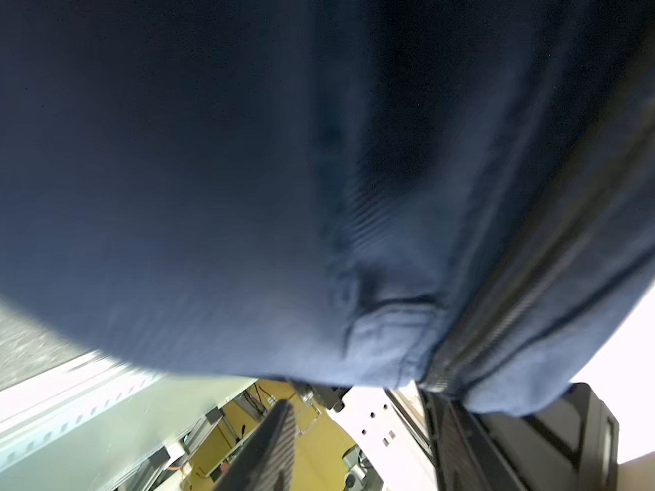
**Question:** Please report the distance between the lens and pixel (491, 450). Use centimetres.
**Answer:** 7.0 centimetres

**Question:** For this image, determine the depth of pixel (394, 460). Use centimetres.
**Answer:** 37.3 centimetres

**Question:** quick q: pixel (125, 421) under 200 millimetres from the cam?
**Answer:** no

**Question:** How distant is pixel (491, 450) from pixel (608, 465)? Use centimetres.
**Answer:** 13.3 centimetres

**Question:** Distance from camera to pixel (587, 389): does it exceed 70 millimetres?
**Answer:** yes

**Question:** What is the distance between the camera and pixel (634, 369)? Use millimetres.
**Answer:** 477 millimetres

